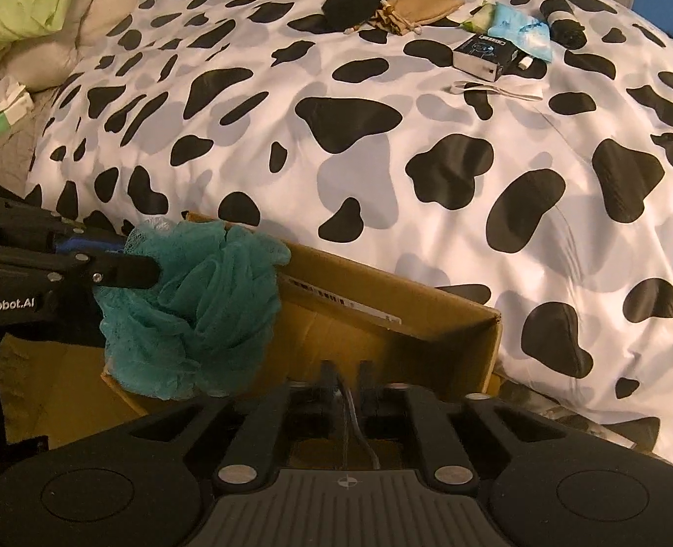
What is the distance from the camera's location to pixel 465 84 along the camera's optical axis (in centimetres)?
32.0

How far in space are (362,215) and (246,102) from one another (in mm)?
191

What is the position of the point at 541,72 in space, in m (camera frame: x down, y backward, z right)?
(-0.221, -0.313, 0.222)

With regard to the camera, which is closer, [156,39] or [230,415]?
[230,415]

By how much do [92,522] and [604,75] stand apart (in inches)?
18.94

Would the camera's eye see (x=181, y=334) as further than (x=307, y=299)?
No

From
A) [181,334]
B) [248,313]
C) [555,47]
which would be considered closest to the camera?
[181,334]

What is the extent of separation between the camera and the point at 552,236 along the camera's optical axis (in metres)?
0.238

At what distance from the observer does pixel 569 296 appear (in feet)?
0.752

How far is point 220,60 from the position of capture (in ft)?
1.351

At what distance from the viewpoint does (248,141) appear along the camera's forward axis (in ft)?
1.109

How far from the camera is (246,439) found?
0.066 metres

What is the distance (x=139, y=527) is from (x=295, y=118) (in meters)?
0.351

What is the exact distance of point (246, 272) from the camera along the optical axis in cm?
21.2

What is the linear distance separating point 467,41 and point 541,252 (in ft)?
0.810

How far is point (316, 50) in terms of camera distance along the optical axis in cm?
38.2

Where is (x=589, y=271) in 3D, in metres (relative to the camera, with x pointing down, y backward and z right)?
(-0.003, -0.222, 0.183)

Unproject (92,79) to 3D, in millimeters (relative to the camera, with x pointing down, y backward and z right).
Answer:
(-369, -513, -463)

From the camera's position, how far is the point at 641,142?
0.770ft

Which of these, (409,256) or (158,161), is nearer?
(409,256)

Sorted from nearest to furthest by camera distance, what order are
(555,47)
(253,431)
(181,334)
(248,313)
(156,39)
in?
(253,431) < (181,334) < (248,313) < (555,47) < (156,39)

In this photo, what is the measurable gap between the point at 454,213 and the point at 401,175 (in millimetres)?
54

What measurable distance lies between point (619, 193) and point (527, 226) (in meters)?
0.090
